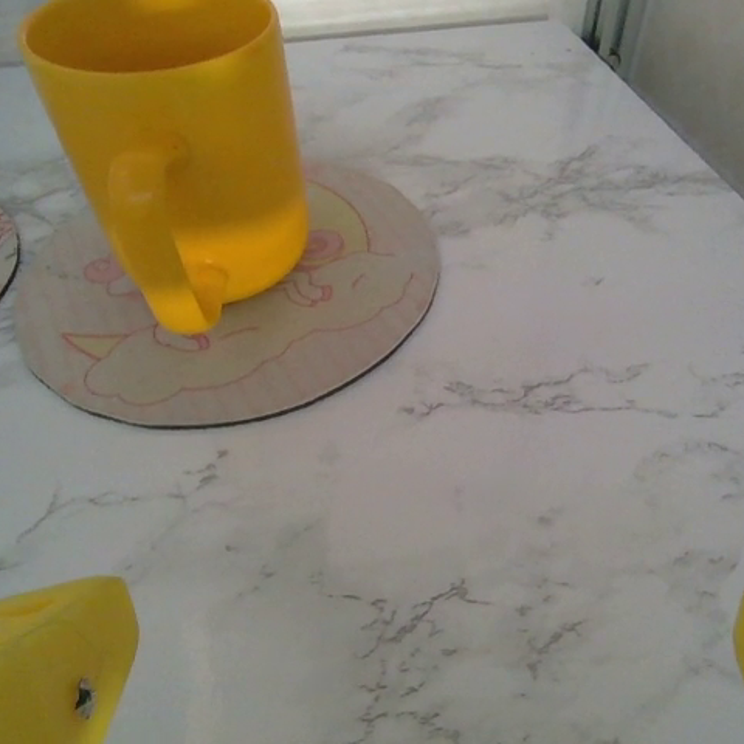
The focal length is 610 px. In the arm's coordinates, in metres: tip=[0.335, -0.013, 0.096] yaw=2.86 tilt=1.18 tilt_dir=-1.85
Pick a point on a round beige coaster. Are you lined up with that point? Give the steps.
Round beige coaster: pixel (340, 310)
Where the gripper would land if lowered straight down: (434, 740)
Error right in the picture ≈ -0.040 m
Error up in the picture ≈ 0.155 m
Picture right, in the arm's axes = (cos(yaw), sin(yaw)) = (cos(2.86), sin(2.86)) = (-0.961, 0.278)
Picture up, in the arm's axes = (-sin(yaw), cos(yaw)) = (-0.278, -0.961)
Move = error right * picture right + error up * picture up = -0.040 * (-0.961, 0.278) + 0.155 * (-0.278, -0.961) = (-0.005, -0.160) m
Target = tip + move = (0.335, -0.013) + (-0.005, -0.160) = (0.330, -0.173) m
Length of the move = sqrt((-0.005)^2 + (-0.160)^2) = 0.160 m
Lined up (within 0.02 m)? 0.160 >= 0.02, so no
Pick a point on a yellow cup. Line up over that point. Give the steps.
Yellow cup: pixel (169, 148)
Where the gripper would land if lowered straight down: (434, 740)
Error right in the picture ≈ -0.079 m
Error up in the picture ≈ 0.132 m
Picture right, in the arm's axes = (cos(yaw), sin(yaw)) = (cos(2.86), sin(2.86)) = (-0.961, 0.278)
Picture up, in the arm's axes = (-sin(yaw), cos(yaw)) = (-0.278, -0.961)
Move = error right * picture right + error up * picture up = -0.079 * (-0.961, 0.278) + 0.132 * (-0.278, -0.961) = (0.039, -0.149) m
Target = tip + move = (0.335, -0.013) + (0.039, -0.149) = (0.374, -0.162) m
Length of the move = sqrt(0.039^2 + (-0.149)^2) = 0.154 m
Lined up before the move (within 0.02 m)? 0.154 >= 0.02, so no
